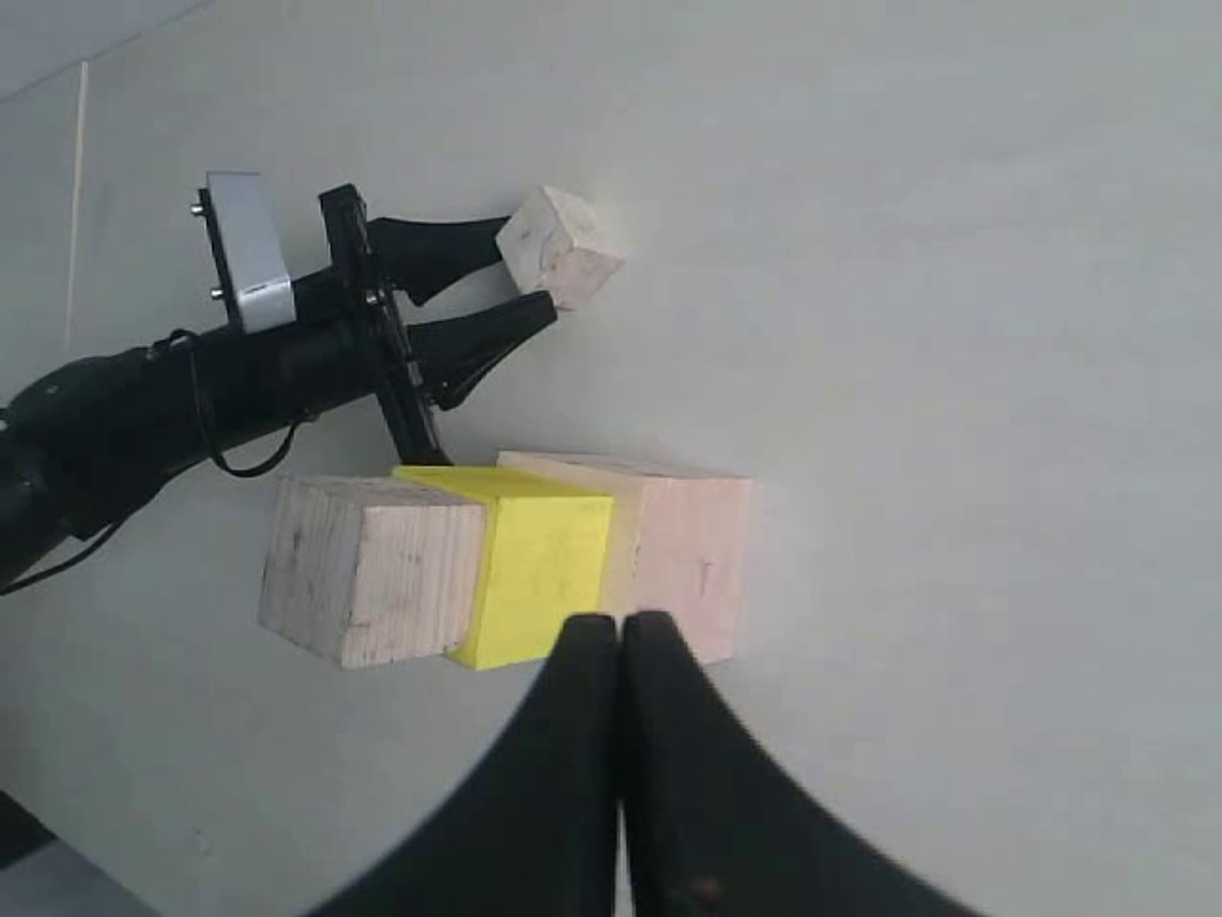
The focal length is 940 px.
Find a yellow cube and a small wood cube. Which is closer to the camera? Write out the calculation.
Yellow cube: at (545, 543), depth: about 35.0 cm
Small wood cube: at (371, 574), depth: about 29.7 cm
Comparison: 29.7 < 35.0
Answer: small wood cube
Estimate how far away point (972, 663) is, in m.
0.361
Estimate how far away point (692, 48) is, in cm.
46.2
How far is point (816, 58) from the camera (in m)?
0.419
